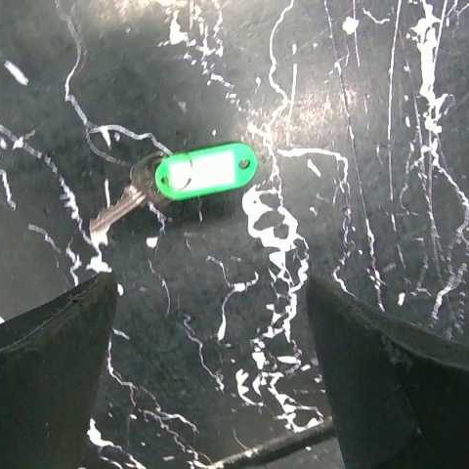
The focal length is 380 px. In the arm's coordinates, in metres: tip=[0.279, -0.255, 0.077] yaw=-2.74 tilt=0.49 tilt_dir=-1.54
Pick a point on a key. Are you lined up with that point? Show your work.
Key: at (204, 171)
Going straight down, the gripper lands at: (191, 228)
Gap right in the image ≈ 0.006 m
Gap up in the image ≈ 0.032 m
Image right, in the arm's axes = (cos(yaw), sin(yaw)) = (cos(-2.74), sin(-2.74)) = (-0.920, -0.391)
Image up, in the arm's axes = (-sin(yaw), cos(yaw)) = (0.391, -0.920)
Move = gap right × image right + gap up × image up = 0.006 × (-0.920, -0.391) + 0.032 × (0.391, -0.920) = (0.007, -0.032) m
Target = tip + move = (0.279, -0.255) + (0.007, -0.032) = (0.286, -0.287) m
Distance to move = √(0.007² + (-0.032)²) = 0.033 m
Lined up (within 0.02 m)? 0.033 ≥ 0.02, so no
